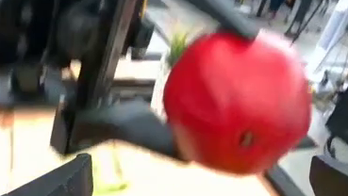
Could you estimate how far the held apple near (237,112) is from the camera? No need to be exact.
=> Its depth is about 0.14 m.
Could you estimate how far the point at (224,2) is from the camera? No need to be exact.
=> Its depth is about 0.16 m.
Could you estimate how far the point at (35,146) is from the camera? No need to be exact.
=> Its depth is about 0.46 m.
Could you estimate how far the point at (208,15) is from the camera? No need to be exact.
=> Its depth is about 0.16 m.
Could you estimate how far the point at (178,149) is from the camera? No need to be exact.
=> Its depth is about 0.17 m.
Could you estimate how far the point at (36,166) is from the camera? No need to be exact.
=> Its depth is about 0.43 m.
